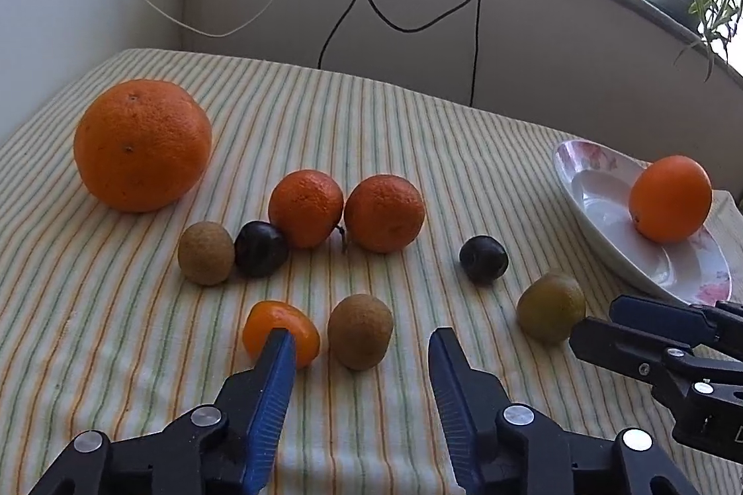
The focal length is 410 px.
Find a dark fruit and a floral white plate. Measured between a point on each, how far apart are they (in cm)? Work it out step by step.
Dark fruit: pixel (482, 258), depth ≈ 18.9 cm
Floral white plate: pixel (596, 175), depth ≈ 28.8 cm
Difference across the image ≈ 14.4 cm
Depth difference = 28.8 - 18.9 = 9.9 cm
Straight-line distance = √(difference across the image² + depth difference²) = √(14.4² + 9.9²) = 17.5 cm
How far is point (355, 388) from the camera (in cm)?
14.2
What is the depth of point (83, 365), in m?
0.12
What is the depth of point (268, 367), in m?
0.10
